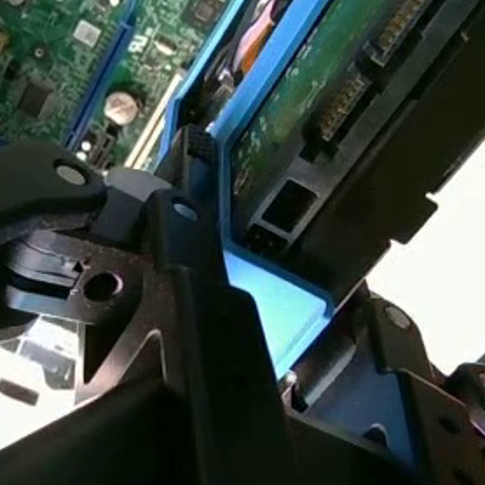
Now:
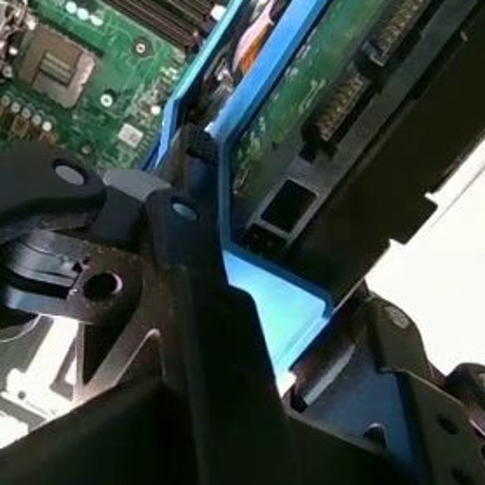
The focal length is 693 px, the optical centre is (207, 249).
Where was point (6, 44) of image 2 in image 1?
out of view
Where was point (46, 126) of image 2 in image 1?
out of view
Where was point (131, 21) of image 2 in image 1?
out of view
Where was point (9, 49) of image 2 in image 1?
out of view
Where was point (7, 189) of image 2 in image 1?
on the gripper
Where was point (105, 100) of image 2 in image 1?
out of view
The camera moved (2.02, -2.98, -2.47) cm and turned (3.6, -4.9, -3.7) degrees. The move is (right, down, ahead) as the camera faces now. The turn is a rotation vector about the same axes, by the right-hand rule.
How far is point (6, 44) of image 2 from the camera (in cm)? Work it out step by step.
In image 1: out of view, so can't triangulate
Depth ≈ 40.4 cm
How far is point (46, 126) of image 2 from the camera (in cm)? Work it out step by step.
In image 1: out of view, so can't triangulate
Depth ≈ 42.3 cm
